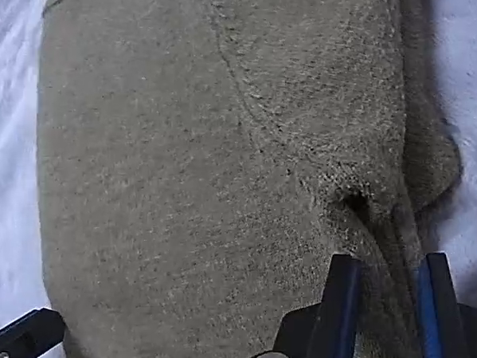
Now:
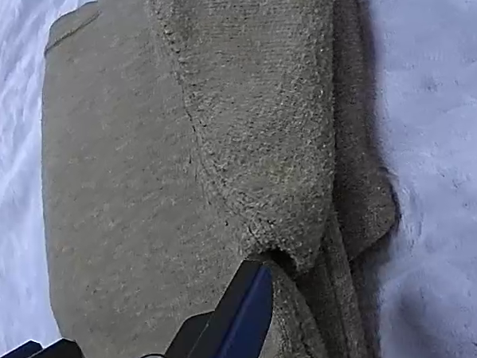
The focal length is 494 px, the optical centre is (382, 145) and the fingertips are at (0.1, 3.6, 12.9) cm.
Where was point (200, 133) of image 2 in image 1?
[241, 78]
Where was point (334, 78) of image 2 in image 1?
[401, 19]
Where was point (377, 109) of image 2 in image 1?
[436, 58]
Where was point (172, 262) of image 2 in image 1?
[205, 222]
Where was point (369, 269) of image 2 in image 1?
[427, 227]
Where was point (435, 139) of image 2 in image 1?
out of view
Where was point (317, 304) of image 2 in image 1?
[388, 260]
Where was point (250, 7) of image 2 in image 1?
out of view
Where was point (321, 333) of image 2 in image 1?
[397, 292]
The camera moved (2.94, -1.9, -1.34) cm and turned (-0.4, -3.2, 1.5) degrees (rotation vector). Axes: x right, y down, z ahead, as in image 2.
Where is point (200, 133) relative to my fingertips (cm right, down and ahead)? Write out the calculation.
Same point in image 1: (241, 78)
Lens distortion: small
Without the rotation = (241, 78) rotated by (0.4, 3.2, -1.5) degrees = (269, 79)
Parallax in x = 269 - 200 = 69 px
Pixels from centre = 269 - 382 = -113 px
Depth = (focal length · move right - pixels from centre · move ahead) / parallax = (494 · 2.94 - (-113) · (-1.34)) / 69 = (1452.36 - 151.42) / 69 = 1300.94 / 69 = 18.9 cm
Right of the camera ≈ -7.3 cm
Down from the camera ≈ -0.5 cm
Offset = (right, down, depth) - fingertips = (-7.3, -0.5, 18.9) - (0.1, 3.6, 12.9) = (-7.4, -4.1, 6.0) cm
Between the fingers? no
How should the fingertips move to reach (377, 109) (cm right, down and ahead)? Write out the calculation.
Same point in image 1: (436, 58)
Lens distortion: small
Without the rotation = (436, 58) rotated by (0.4, 3.2, -1.5) degrees = (462, 52)
Parallax in x = 462 - 377 = 85 px
Pixels from centre = 462 - 382 = 80 px
Depth = (focal length · move right - pixels from centre · move ahead) / parallax = (494 · 2.94 - 80 · (-1.34)) / 85 = (1452.36 - (-107.2)) / 85 = 1559.56 / 85 = 18.3 cm
Right of the camera = (x - centre x) · depth / focal length = (377 - 382) · 18.3 / 494 = -0.2 cm
Down from the camera = (y - centre y) · depth / focal length = (109 - 145) · 18.3 / 494 = -1.3 cm
Offset = (right, down, depth) - fingertips = (-0.2, -1.3, 18.3) - (0.1, 3.6, 12.9) = (-0.3, -4.9, 5.4) cm
Between the fingers? no
